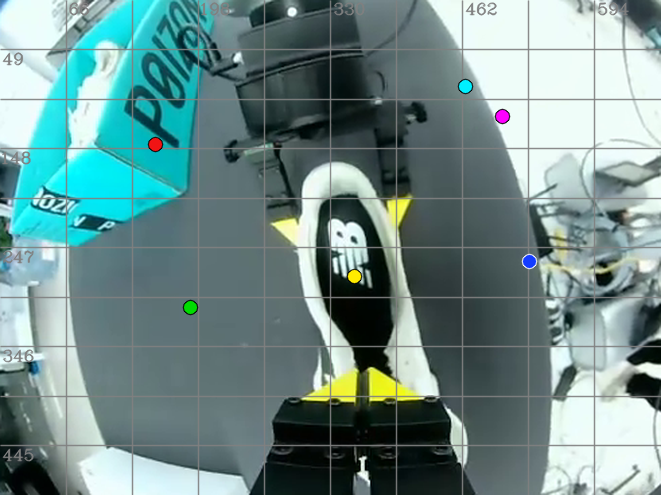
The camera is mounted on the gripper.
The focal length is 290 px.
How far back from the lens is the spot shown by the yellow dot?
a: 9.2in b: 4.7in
a
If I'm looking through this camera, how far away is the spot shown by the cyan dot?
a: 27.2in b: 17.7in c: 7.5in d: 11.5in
d
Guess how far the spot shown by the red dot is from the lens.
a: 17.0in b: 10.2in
b
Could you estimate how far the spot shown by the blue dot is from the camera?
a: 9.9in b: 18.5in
a
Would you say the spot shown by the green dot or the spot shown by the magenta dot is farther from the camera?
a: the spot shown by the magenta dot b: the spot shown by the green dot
a
